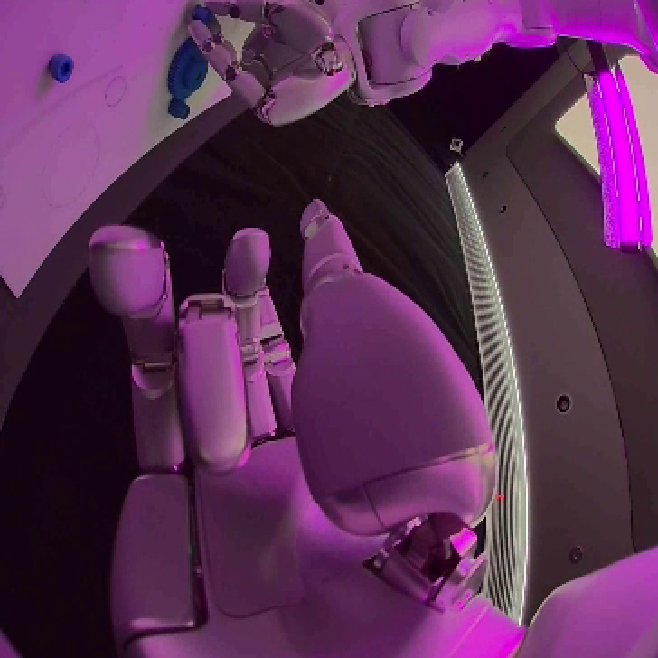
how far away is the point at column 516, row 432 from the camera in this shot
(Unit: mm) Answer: It's about 1270 mm away.
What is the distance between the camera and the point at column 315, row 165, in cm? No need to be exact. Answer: It's 103 cm away.
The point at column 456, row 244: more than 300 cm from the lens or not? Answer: no
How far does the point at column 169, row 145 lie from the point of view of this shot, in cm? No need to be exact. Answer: The camera is 26 cm from the point at column 169, row 145.
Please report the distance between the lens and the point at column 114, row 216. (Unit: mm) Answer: Looks like 215 mm.
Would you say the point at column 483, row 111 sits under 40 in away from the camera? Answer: no
